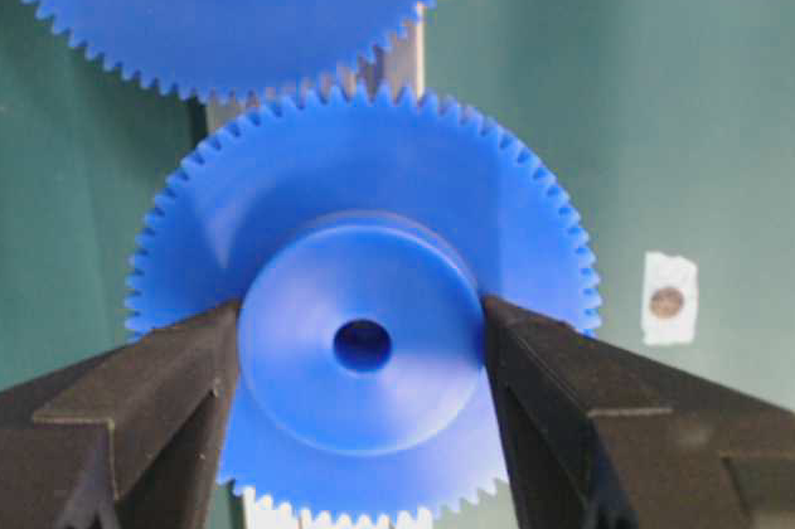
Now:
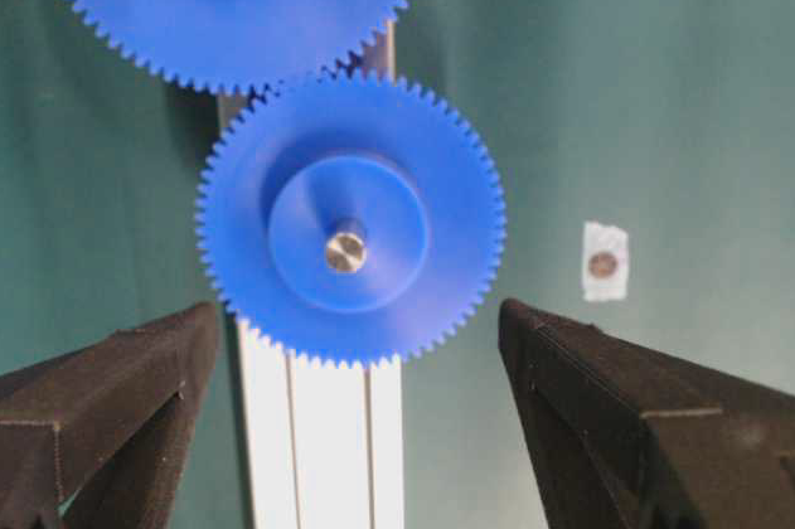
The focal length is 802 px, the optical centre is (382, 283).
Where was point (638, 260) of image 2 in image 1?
[708, 296]
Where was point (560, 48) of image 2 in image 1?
[620, 46]
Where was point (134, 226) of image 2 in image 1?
[107, 262]
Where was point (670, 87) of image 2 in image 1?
[752, 92]
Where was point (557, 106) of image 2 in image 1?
[616, 115]
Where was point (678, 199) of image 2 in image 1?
[757, 225]
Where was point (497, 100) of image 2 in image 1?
[543, 108]
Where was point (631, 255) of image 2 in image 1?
[700, 290]
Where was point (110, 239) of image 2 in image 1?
[79, 278]
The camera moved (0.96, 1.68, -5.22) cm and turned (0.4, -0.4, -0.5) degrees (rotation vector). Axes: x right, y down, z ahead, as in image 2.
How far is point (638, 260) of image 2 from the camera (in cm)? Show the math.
Match in image 1: (708, 296)
Lens distortion: small
With the camera's turn undone = (708, 296) rotated by (-0.4, 0.4, 0.5) degrees = (714, 305)
Parallax in x = 714 − 638 = 76 px
Pixels from centre = 714 − 382 = 332 px
Depth = (focal length × move right − pixels from centre × move ahead) ÷ parallax = (802 × 0.96 − 332 × (-5.22)) ÷ 76 = (769.92 − (-1733.04)) ÷ 76 = 2502.96 ÷ 76 = 32.9 cm
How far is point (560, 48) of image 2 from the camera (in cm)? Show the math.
Match in image 1: (620, 46)
Lens distortion: small
With the camera's turn undone = (620, 46) rotated by (-0.4, 0.4, 0.5) degrees = (628, 54)
Parallax in x = 628 − 560 = 68 px
Pixels from centre = 628 − 382 = 246 px
Depth = (focal length × move right − pixels from centre × move ahead) ÷ parallax = (802 × 0.96 − 246 × (-5.22)) ÷ 68 = (769.92 − (-1284.12)) ÷ 68 = 2054.04 ÷ 68 = 30.2 cm
